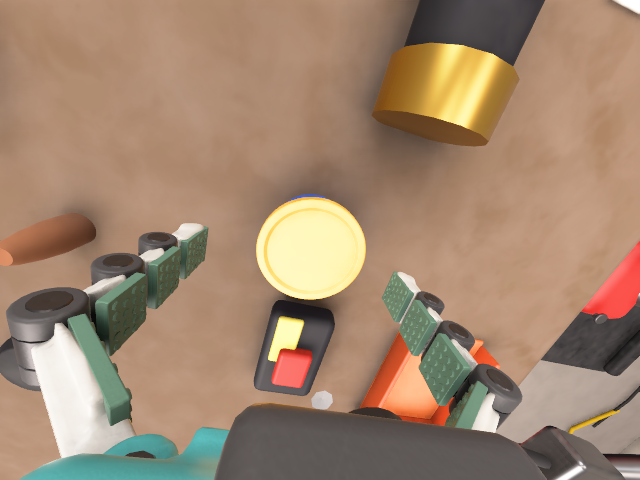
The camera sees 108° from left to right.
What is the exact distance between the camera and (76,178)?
0.175m

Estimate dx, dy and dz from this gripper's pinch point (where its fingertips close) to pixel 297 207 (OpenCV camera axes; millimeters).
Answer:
(-2, -36, -7)

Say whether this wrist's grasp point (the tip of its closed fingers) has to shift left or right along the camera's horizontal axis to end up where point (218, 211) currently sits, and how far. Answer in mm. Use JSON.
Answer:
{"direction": "left", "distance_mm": 71}

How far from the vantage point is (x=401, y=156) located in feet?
0.601

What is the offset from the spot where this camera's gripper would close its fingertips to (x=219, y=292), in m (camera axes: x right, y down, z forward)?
(-0.083, 0.033, 0.071)

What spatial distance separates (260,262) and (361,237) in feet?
0.223

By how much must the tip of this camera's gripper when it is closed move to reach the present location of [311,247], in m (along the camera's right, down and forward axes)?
(0.006, -0.011, 0.006)

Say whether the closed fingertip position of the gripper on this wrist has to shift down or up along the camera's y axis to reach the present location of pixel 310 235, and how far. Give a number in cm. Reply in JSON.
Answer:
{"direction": "up", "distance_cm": 1.9}

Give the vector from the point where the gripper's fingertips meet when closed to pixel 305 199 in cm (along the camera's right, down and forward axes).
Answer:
(0.2, -4.0, -0.6)

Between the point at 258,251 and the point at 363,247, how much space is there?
0.224 ft

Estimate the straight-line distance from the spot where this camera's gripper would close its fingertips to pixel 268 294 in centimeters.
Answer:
9.1

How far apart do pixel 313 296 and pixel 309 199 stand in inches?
2.72

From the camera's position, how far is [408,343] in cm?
12.2

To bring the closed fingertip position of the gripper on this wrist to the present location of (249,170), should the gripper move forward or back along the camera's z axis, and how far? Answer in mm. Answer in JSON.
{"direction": "forward", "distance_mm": 32}

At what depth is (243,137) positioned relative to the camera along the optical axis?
0.562ft

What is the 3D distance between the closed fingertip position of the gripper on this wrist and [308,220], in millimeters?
28

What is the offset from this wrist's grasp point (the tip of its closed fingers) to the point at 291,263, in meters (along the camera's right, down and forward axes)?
(-0.008, 0.000, 0.009)

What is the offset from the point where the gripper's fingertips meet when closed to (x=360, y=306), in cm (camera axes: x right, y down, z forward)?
(5.2, 5.1, 8.7)

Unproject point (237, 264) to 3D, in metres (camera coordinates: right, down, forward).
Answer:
(-0.073, 0.022, 0.209)

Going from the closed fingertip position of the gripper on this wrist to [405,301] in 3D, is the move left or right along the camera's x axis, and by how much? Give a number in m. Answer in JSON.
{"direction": "right", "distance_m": 0.060}
